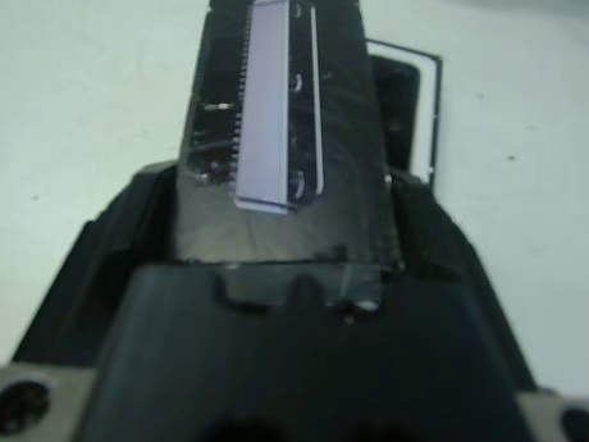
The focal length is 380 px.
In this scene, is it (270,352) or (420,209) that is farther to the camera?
(420,209)

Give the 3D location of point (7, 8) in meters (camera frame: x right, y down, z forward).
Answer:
(-0.181, -0.134, 0.223)

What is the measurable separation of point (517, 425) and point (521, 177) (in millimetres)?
186

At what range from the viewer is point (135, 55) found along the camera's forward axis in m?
0.215

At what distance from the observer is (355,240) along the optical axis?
9.0 centimetres

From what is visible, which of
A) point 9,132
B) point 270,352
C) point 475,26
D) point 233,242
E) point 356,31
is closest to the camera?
point 270,352

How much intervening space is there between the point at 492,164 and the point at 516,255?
52 mm

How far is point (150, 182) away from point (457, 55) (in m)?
0.225

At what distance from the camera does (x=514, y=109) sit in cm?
22.4

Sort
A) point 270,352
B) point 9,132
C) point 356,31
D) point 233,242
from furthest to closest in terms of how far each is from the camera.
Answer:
1. point 9,132
2. point 356,31
3. point 233,242
4. point 270,352

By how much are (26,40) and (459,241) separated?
25.7 cm

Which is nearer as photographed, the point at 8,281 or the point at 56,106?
the point at 8,281

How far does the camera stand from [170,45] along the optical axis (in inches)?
8.71

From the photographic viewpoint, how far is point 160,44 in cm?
22.1

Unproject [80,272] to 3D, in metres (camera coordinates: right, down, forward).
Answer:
(-0.045, 0.011, 0.078)

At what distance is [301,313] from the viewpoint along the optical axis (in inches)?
2.15

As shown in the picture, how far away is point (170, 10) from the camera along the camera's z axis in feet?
0.776

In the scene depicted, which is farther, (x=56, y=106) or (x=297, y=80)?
(x=56, y=106)

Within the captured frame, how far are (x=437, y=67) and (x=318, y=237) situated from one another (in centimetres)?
17.6

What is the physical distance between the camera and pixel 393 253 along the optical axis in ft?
0.291

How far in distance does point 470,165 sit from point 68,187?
0.652 feet

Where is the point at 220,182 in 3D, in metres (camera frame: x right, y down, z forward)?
(-0.020, -0.010, 0.100)

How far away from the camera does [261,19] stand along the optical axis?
0.128 m
